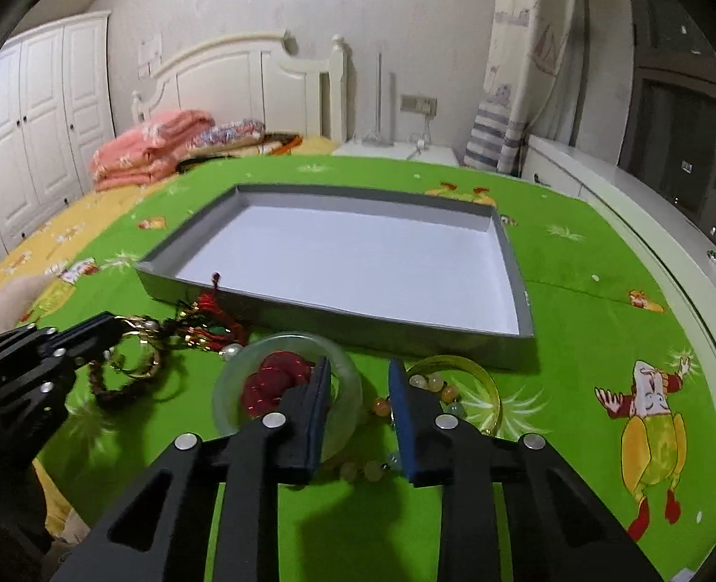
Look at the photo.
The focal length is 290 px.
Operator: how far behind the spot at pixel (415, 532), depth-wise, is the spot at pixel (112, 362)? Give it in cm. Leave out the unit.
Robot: 5.6
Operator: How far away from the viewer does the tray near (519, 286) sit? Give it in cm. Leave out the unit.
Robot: 17.5
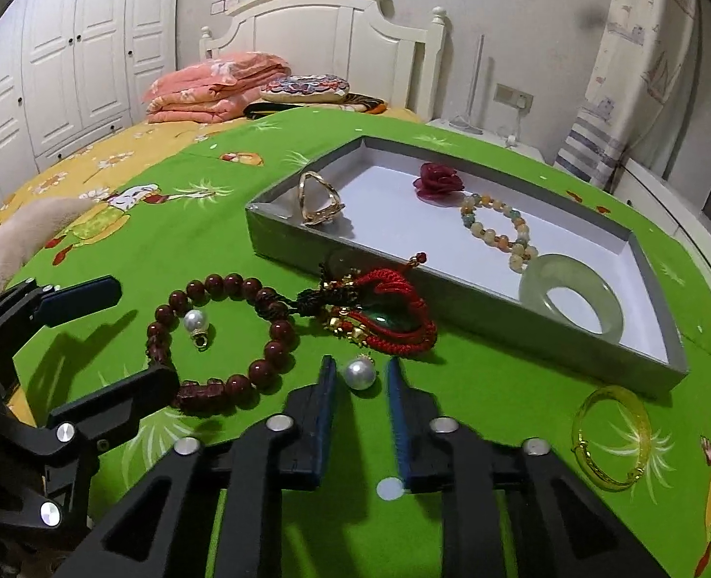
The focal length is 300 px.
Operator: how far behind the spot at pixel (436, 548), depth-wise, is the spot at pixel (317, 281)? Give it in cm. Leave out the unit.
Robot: 9.4
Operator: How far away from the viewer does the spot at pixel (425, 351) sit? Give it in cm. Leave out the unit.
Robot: 14.1
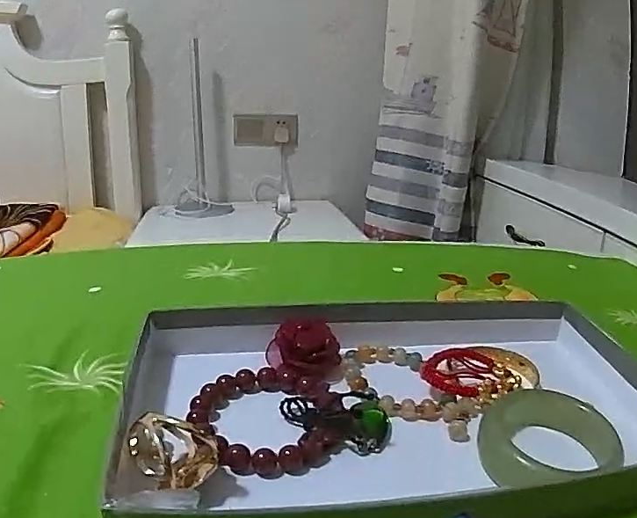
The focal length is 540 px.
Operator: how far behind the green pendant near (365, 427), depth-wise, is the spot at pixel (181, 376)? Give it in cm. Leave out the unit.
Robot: 4.8
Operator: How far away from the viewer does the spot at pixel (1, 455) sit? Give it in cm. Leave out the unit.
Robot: 22.0
